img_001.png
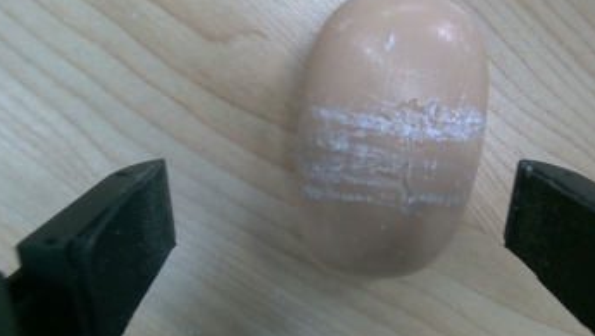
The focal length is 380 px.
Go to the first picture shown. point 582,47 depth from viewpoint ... 5 in
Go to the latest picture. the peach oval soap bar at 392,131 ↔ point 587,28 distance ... 3 in
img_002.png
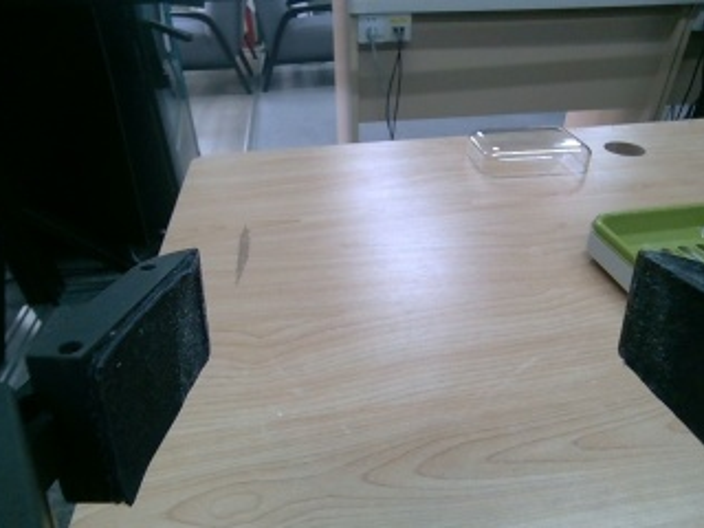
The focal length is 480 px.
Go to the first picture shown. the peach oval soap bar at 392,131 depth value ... 4 in
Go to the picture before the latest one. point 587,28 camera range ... 5 in
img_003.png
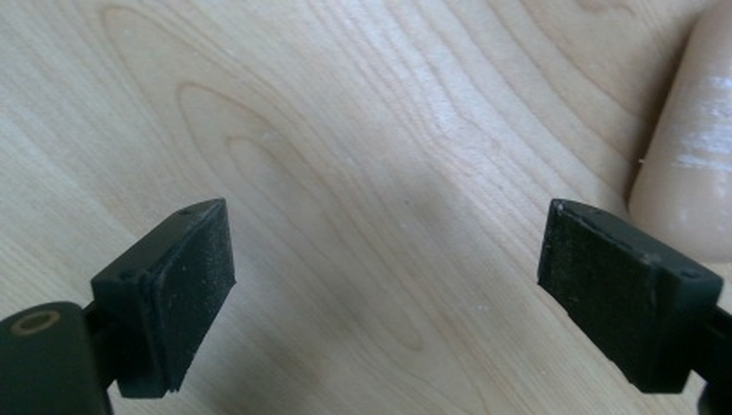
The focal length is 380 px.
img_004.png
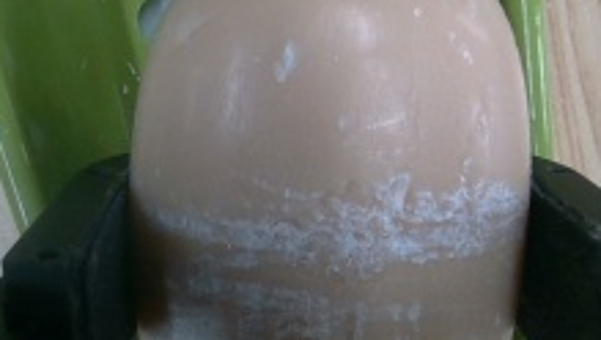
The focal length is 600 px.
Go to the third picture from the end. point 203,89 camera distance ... 125 in
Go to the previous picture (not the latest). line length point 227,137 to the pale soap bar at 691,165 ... 6 in
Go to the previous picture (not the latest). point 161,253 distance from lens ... 3 in
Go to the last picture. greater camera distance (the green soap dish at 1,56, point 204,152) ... the green soap dish at 1,56
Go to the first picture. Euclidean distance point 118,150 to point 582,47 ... 7 in
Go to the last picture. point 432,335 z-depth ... 3 in
